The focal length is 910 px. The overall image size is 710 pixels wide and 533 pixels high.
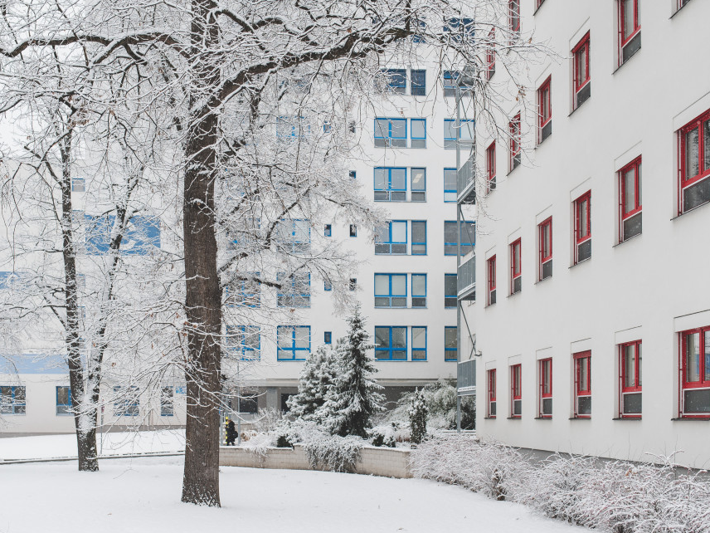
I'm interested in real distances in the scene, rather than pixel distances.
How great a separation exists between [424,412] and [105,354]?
920 cm

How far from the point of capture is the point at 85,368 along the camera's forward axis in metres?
26.8

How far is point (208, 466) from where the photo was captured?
13.9 m

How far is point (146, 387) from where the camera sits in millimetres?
13515

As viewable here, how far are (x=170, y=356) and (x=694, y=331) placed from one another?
25.1 feet

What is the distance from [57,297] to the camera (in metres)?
25.5

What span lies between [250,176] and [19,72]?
4.36 m

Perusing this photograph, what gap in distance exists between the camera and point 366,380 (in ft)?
92.7

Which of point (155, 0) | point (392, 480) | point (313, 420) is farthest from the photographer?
point (313, 420)

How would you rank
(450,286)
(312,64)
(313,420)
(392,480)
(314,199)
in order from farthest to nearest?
(450,286), (313,420), (392,480), (314,199), (312,64)

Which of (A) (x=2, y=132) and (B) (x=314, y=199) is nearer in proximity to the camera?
(A) (x=2, y=132)

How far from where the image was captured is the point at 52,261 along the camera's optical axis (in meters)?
27.7

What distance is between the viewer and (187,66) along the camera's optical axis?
12467mm

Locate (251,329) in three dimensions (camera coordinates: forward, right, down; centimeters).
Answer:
(2111, -239, 145)

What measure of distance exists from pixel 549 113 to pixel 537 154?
3.19ft

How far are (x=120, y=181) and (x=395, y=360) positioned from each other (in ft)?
75.3

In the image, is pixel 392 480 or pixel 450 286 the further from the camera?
pixel 450 286

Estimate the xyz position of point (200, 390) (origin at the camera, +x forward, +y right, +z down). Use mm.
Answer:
(13939, -2365, 1896)

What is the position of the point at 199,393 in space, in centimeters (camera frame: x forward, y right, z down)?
(1396, -238, 194)

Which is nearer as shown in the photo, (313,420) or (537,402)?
(537,402)

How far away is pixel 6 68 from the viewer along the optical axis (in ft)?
41.5

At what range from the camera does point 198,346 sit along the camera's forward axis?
46.6 feet

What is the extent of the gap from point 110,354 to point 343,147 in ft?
18.0
